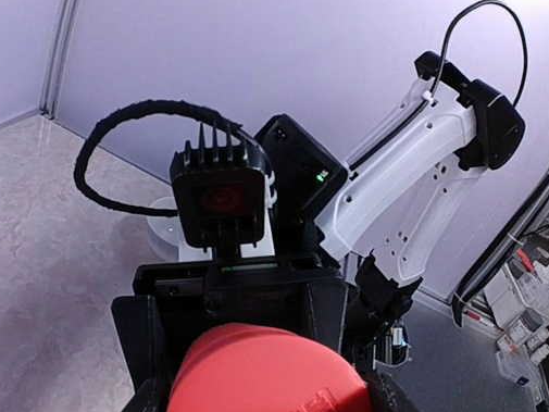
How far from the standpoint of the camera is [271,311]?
0.600ft

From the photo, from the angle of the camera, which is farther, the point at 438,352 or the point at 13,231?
the point at 438,352

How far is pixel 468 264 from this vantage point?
2.406 feet

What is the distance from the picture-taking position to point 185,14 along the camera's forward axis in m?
0.639

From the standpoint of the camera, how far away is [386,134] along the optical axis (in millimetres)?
323

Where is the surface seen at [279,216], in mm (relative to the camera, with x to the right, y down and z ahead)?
(4, 8, 295)

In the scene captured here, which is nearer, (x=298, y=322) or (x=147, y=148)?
(x=298, y=322)

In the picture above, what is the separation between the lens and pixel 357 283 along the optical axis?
1.768 ft

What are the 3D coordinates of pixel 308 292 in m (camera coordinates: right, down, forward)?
(0.016, 0.040, 0.175)

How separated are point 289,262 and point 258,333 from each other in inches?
4.49

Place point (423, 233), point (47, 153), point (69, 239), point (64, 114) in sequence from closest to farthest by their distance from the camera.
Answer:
1. point (423, 233)
2. point (69, 239)
3. point (47, 153)
4. point (64, 114)

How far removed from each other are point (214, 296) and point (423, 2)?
0.594m

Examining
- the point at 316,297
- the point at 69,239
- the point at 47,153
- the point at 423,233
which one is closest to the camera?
the point at 316,297

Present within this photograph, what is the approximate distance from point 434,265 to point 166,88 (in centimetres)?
65.3

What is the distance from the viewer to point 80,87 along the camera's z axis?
2.469 ft

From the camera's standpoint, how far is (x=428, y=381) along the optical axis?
55.2 cm

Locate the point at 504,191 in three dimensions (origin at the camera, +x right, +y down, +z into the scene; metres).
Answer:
(0.442, -0.027, 0.648)

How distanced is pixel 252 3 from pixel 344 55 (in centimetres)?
18.4

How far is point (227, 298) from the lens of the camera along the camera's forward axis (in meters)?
0.178

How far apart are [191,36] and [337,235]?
524 mm

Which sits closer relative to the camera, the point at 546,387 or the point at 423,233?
the point at 423,233

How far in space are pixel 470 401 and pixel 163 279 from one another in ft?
2.002

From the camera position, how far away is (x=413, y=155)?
1.028 ft
